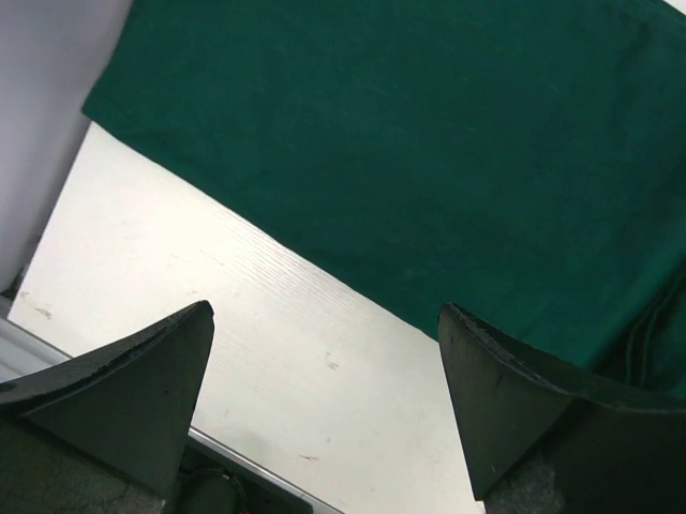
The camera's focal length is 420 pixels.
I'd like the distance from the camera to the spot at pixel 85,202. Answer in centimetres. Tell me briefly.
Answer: The depth of the spot at pixel 85,202 is 36.8 cm.
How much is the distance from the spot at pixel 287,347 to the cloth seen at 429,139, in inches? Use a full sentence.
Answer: The spot at pixel 287,347 and the cloth seen at 429,139 sit about 8.6 in from each other.
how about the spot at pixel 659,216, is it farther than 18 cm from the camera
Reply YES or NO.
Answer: YES
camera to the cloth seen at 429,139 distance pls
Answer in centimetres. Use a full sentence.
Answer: The cloth seen at 429,139 lies at roughly 33.2 cm from the camera.
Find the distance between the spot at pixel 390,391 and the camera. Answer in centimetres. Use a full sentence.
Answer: The spot at pixel 390,391 has a depth from the camera of 39.2 cm.
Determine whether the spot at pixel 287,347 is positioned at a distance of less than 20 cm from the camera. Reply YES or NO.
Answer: NO
